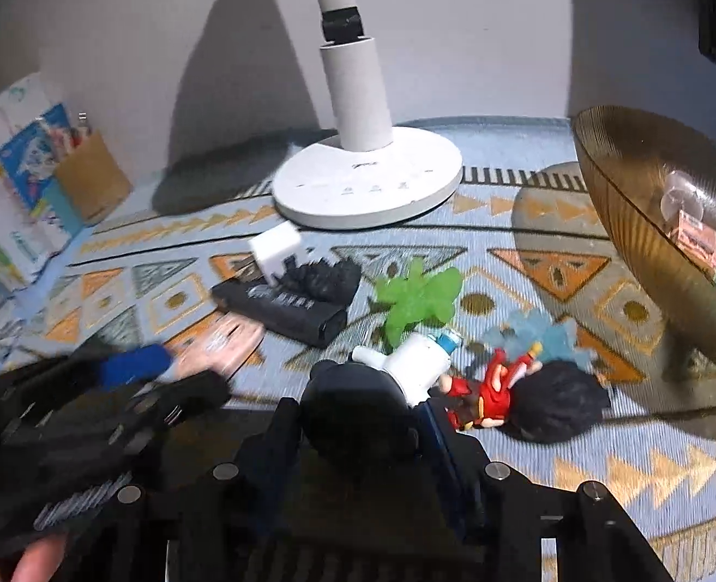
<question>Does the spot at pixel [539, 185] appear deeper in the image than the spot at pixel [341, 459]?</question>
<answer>Yes</answer>
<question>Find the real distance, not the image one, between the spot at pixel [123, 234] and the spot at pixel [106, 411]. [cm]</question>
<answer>About 25 centimetres</answer>
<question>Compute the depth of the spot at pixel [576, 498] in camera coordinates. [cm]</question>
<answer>About 6 centimetres</answer>
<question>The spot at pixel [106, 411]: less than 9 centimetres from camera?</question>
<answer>No</answer>
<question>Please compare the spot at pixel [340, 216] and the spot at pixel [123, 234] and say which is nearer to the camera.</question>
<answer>The spot at pixel [340, 216]</answer>
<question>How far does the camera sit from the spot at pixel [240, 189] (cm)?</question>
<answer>About 31 centimetres</answer>
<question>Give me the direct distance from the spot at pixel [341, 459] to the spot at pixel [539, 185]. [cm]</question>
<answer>About 25 centimetres</answer>
